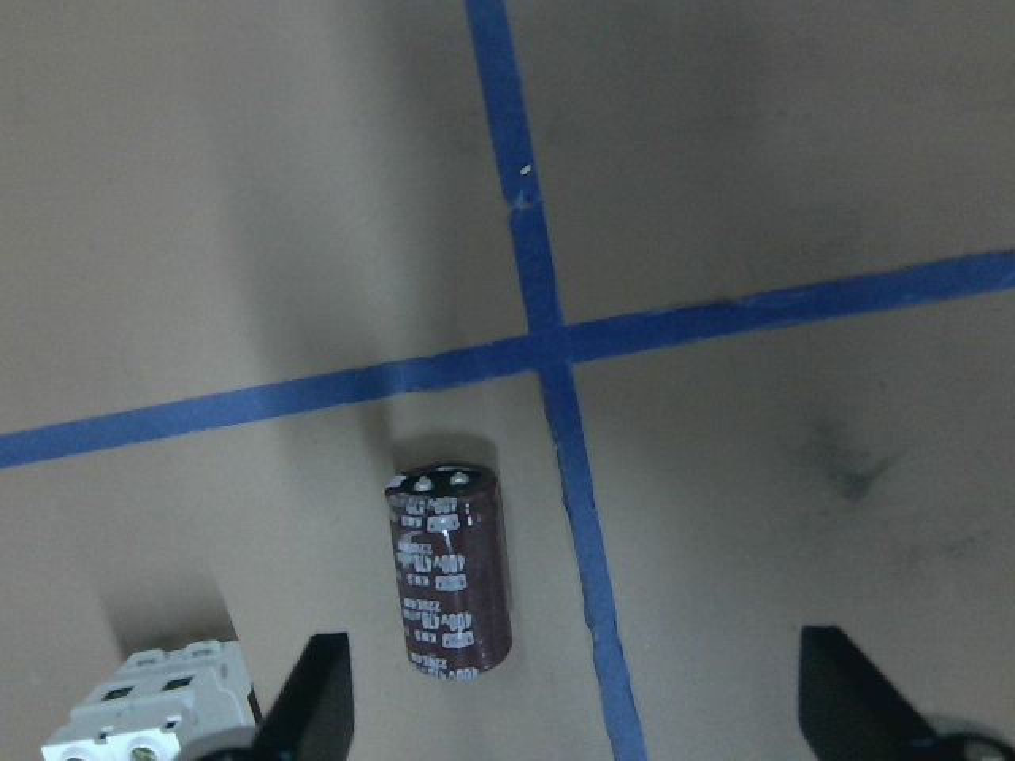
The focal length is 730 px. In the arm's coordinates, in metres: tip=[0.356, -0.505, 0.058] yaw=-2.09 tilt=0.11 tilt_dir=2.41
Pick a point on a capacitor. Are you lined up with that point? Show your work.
Capacitor: pixel (449, 568)
Where the gripper would land: (558, 538)
Error right in the picture: about -0.029 m
Error up in the picture: about 0.004 m
Picture right, in the arm's axes = (cos(yaw), sin(yaw)) = (cos(-2.09), sin(-2.09)) = (-0.496, -0.868)
Picture up, in the arm's axes = (-sin(yaw), cos(yaw)) = (0.868, -0.496)
Move = error right * picture right + error up * picture up = -0.029 * (-0.496, -0.868) + 0.004 * (0.868, -0.496) = (0.018, 0.023) m
New position = tip + move = (0.356, -0.505) + (0.018, 0.023) = (0.374, -0.482) m
Distance to move = sqrt(0.018^2 + 0.023^2) = 0.029 m
Lined up (within 0.02 m)? 0.029 >= 0.02, so no
